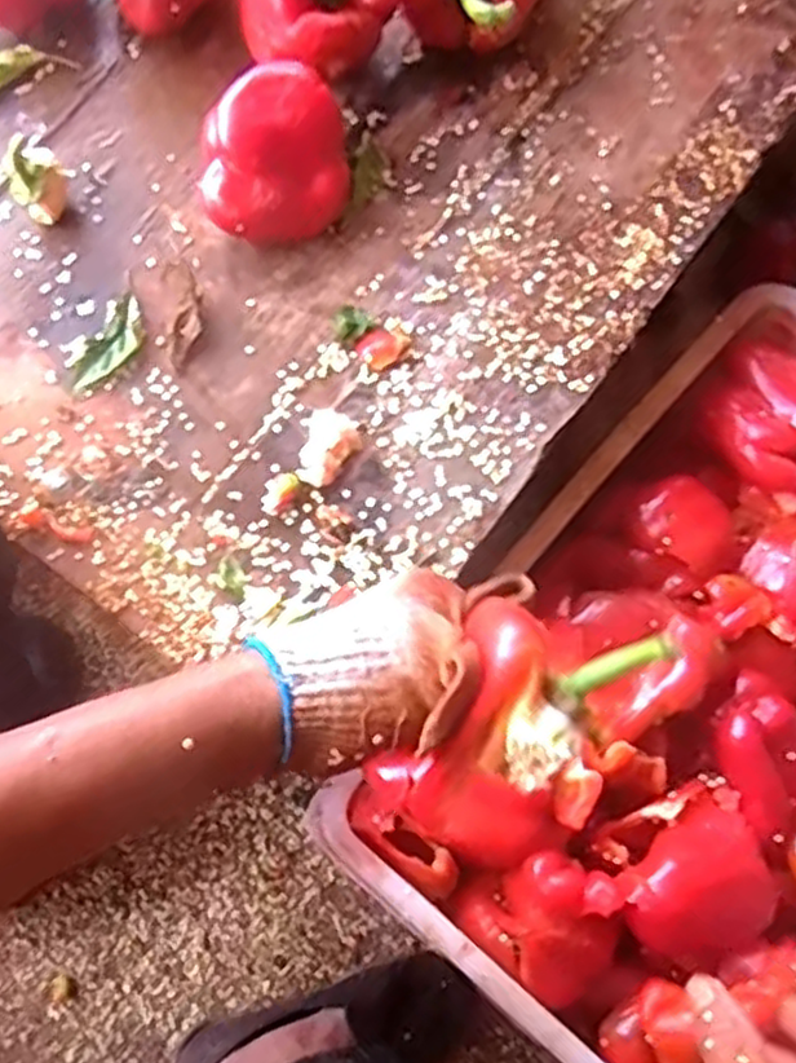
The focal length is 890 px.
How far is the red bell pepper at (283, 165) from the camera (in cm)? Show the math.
Opposite edges: (272, 62), (272, 247)
True size ≈ 11.0 cm
Size in pixels = 247 − 62 = 185 px
Distance from the camera = focal length × true size ÷ size in pixels = 890 × 11.0 ÷ 185 = 52.9 cm
